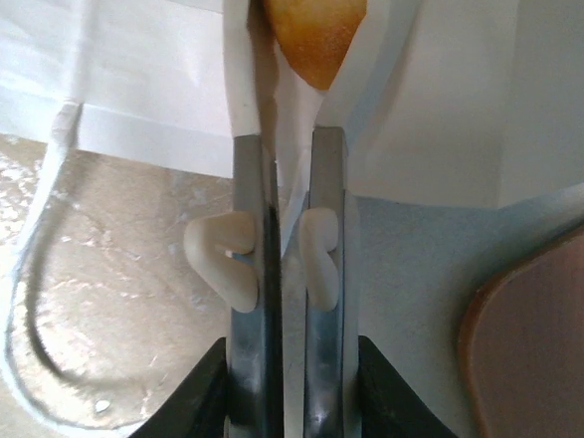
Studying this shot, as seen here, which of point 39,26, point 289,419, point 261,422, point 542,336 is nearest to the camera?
point 261,422

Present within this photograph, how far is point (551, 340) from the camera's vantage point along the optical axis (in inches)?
7.29

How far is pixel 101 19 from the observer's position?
12.2 cm

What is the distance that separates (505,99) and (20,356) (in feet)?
0.673

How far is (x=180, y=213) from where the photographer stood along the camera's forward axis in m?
0.134

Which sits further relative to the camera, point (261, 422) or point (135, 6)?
point (135, 6)

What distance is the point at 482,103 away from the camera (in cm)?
16.0

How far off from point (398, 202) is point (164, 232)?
0.298 ft

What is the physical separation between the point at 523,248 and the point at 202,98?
0.508 ft

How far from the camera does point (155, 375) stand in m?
0.136

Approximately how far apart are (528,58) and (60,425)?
0.227 metres

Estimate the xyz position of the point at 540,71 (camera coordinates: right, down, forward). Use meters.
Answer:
(0.106, -0.063, 0.166)

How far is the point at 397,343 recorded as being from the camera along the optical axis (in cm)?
16.4

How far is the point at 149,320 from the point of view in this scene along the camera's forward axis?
0.134 metres

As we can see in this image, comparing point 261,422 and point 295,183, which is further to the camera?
point 295,183

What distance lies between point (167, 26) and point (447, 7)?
0.104 meters

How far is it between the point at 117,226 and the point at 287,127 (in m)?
0.066

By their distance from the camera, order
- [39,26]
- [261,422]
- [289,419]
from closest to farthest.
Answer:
[261,422] → [39,26] → [289,419]

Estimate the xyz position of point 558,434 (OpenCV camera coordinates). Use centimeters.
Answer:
(13.2, 10.7, 19.2)

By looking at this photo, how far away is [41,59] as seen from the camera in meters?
0.119

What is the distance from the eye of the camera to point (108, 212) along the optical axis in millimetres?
127

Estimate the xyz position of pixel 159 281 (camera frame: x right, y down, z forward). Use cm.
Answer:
(-4.6, 2.2, 13.4)
